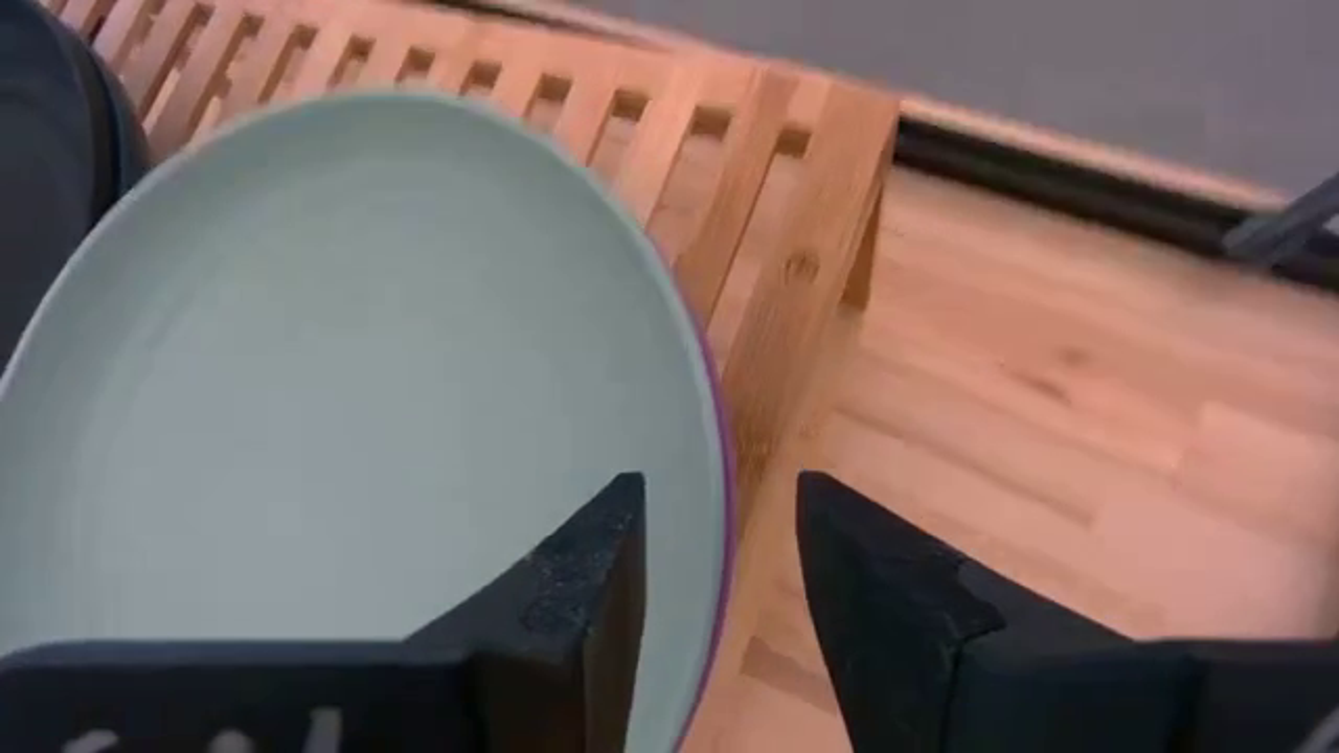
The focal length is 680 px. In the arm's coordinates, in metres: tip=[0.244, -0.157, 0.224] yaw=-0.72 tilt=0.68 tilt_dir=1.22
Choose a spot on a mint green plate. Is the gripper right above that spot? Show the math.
Mint green plate: pixel (356, 398)
Spot straight below the gripper: (749, 506)
Gap right in the image ≈ -0.105 m
Gap up in the image ≈ 0.032 m
Image right, in the arm's axes = (cos(yaw), sin(yaw)) = (cos(-0.72), sin(-0.72)) = (0.752, -0.659)
Image up, in the arm's axes = (-sin(yaw), cos(yaw)) = (0.659, 0.752)
Move = gap right * image right + gap up * image up = -0.105 * (0.752, -0.659) + 0.032 * (0.659, 0.752) = (-0.058, 0.093) m
Goal = tip + move = (0.244, -0.157) + (-0.058, 0.093) = (0.186, -0.064) m
Length of the move = sqrt((-0.058)^2 + 0.093^2) = 0.110 m
Lined up (within 0.02 m)? 0.110 >= 0.02, so no
